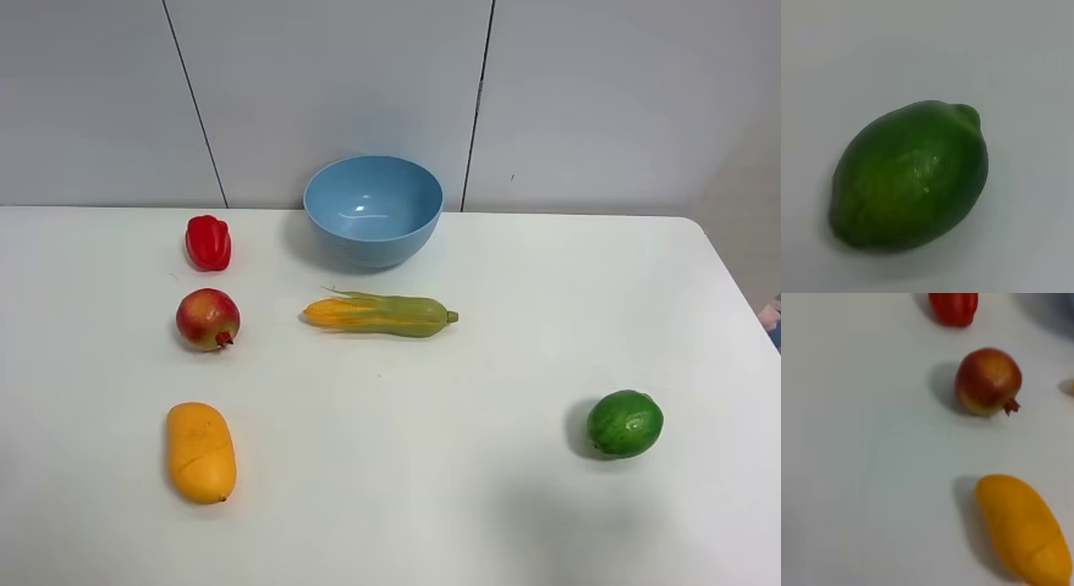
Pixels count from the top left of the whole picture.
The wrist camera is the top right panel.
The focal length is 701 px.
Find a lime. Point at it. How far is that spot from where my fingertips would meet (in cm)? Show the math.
Where the fingertips would meet: pixel (1040, 259), depth ≈ 12.0 cm
Lime: pixel (910, 174), depth ≈ 33.5 cm
Forward = object depth - fingertip depth = 33.5 - 12.0 = 21.5 cm
Right of the fingertips ≈ -5.7 cm
Down from the fingertips ≈ 1.3 cm
Straight-line distance = √(forward² + right² + down²) = √(21.5² + (-5.7)² + 1.3²) = 22.3 cm
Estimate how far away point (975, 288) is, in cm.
36.8
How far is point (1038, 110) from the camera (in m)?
0.426
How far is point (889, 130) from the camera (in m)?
0.353
